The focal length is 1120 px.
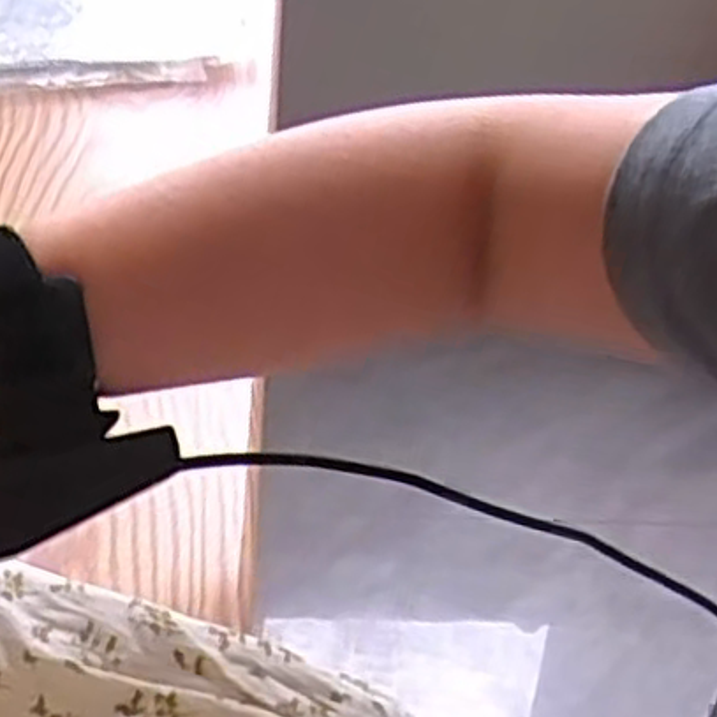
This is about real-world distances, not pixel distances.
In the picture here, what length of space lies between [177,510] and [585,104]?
0.722ft

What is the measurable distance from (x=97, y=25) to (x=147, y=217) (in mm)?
442

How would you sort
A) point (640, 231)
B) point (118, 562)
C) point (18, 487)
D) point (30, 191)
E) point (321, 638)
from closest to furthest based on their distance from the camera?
point (640, 231) < point (18, 487) < point (118, 562) < point (30, 191) < point (321, 638)

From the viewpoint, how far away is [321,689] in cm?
39.1

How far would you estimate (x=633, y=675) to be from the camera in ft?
4.148

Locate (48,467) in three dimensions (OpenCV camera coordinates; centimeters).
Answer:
(-9.7, 3.4, 34.7)

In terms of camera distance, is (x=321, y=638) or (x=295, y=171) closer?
(x=295, y=171)

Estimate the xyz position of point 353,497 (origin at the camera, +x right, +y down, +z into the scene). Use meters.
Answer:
(-0.007, 0.167, 1.350)

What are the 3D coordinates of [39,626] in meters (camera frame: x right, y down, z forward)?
(-0.106, 0.089, 0.370)

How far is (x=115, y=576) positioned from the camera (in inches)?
17.13

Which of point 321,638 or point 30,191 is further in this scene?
point 321,638

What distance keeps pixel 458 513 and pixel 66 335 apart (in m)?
1.091

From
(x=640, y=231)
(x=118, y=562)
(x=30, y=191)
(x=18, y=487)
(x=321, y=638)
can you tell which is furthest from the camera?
(x=321, y=638)

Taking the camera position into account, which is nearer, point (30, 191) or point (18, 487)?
point (18, 487)

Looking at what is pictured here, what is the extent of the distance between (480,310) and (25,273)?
14.1 cm

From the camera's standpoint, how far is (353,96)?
2.525 m

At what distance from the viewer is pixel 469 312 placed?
36.0 centimetres

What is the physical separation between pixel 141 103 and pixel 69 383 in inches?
15.61

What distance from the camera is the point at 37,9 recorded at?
2.423 ft

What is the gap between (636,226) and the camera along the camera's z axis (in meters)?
0.308

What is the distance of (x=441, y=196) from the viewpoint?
346 millimetres

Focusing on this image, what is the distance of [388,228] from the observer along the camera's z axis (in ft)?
1.144

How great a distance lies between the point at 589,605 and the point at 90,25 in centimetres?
88.5
